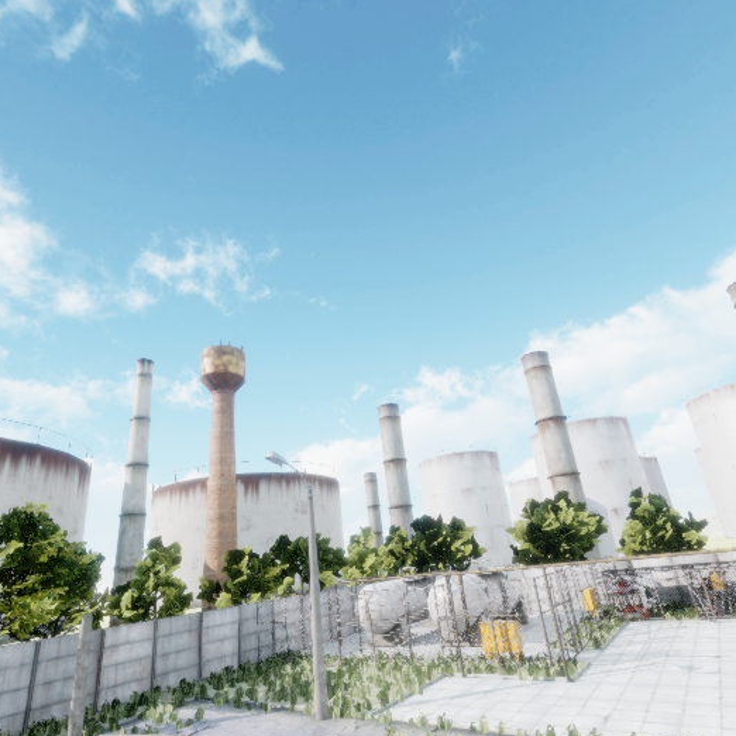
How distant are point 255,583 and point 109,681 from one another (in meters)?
12.6

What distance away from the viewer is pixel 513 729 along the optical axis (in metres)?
13.3

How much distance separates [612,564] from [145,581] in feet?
113

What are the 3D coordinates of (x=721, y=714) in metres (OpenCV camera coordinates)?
(10.83, 10.67, 12.98)

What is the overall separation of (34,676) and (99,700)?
3.51 metres

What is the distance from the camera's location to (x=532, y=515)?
42953mm

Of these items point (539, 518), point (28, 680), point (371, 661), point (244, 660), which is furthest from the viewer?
point (539, 518)

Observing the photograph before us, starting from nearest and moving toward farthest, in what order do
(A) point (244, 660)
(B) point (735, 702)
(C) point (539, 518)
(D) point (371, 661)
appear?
(B) point (735, 702) → (D) point (371, 661) → (A) point (244, 660) → (C) point (539, 518)

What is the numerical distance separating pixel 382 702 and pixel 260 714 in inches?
217

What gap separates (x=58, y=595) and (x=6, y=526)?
13.9ft

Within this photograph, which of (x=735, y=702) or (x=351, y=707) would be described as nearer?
(x=735, y=702)

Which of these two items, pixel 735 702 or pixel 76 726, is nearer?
pixel 735 702

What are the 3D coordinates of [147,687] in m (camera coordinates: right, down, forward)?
(-11.95, 17.45, 23.67)

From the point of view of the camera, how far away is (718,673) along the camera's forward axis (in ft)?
54.6

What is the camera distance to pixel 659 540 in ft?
113

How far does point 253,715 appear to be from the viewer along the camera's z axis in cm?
1822

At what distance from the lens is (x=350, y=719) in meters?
16.1

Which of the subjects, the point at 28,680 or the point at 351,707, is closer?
the point at 351,707

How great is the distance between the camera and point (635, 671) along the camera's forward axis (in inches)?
710

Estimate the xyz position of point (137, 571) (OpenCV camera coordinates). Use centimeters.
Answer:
(-1513, 1357, 2919)

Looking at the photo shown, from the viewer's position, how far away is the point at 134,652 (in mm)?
23802

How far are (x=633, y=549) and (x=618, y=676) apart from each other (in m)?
21.9

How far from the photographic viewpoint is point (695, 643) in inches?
841
